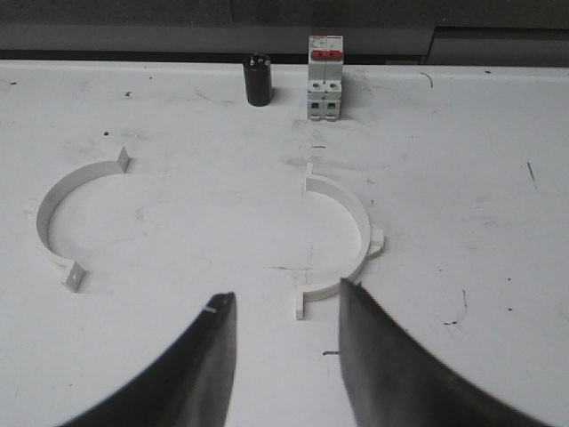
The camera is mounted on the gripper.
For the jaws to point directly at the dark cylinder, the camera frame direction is up.
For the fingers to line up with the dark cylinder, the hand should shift 0.03 m to the left.
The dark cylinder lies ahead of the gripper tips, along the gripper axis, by 0.39 m.
